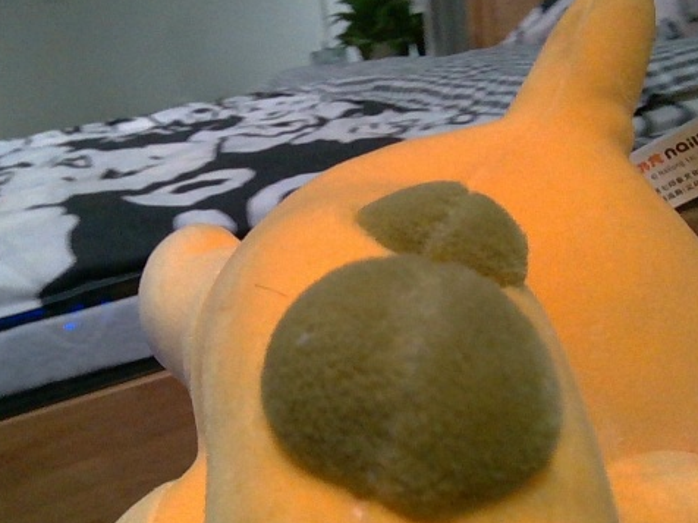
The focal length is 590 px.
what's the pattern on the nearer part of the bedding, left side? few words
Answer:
white shapes on black
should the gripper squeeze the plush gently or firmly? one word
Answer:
Gently
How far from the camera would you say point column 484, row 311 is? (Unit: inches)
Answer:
2.6
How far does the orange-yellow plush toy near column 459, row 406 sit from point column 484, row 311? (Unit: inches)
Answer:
0.5
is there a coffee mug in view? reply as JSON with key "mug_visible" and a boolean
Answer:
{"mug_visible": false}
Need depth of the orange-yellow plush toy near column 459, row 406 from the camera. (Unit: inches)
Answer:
2.4
